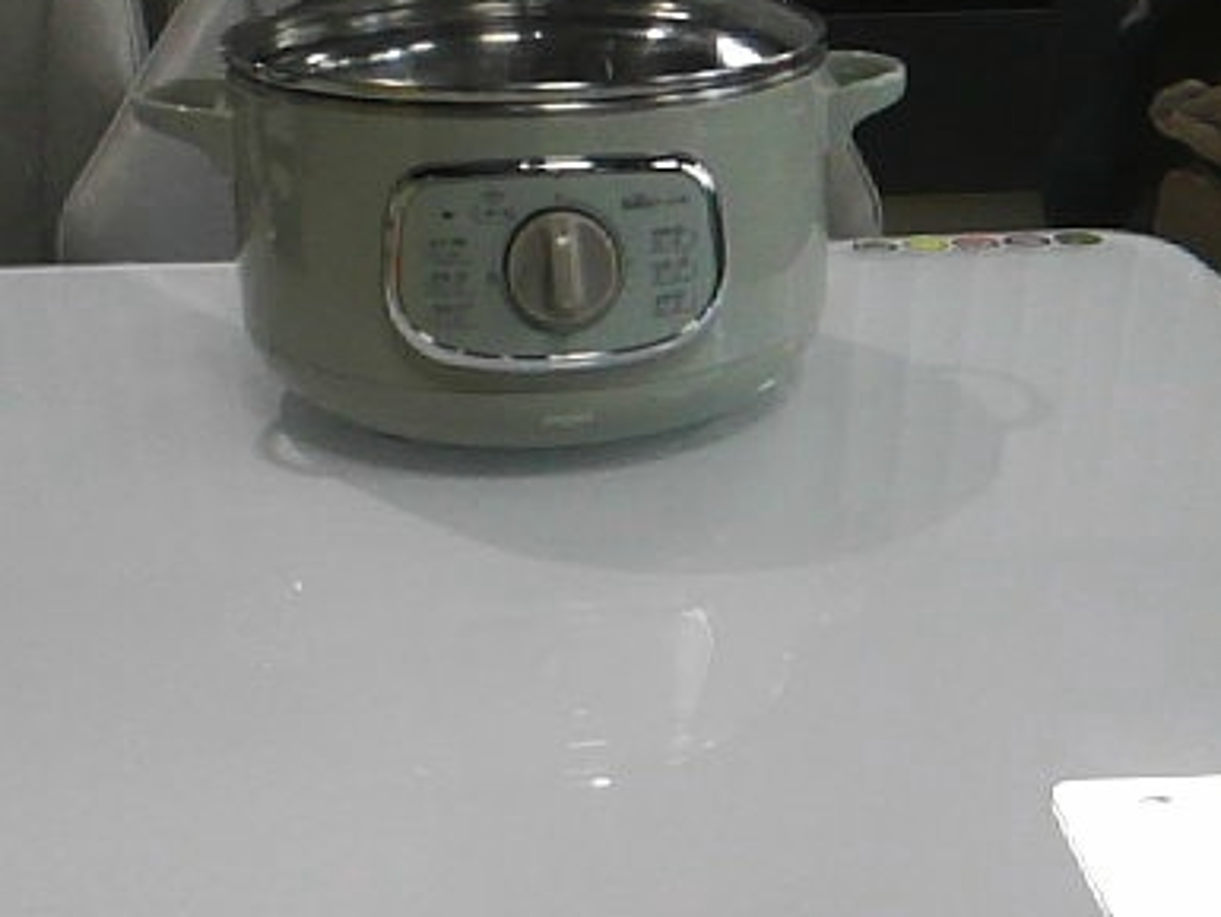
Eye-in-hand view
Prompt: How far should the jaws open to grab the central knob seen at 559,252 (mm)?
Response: About 40 millimeters, judging by the image.

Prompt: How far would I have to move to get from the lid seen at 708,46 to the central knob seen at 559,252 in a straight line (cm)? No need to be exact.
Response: Estimated: 11 centimeters.

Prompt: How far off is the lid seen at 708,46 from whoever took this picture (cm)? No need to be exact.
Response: Roughly 59 centimeters.

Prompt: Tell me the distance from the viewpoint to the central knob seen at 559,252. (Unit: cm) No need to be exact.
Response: Around 54 centimeters.

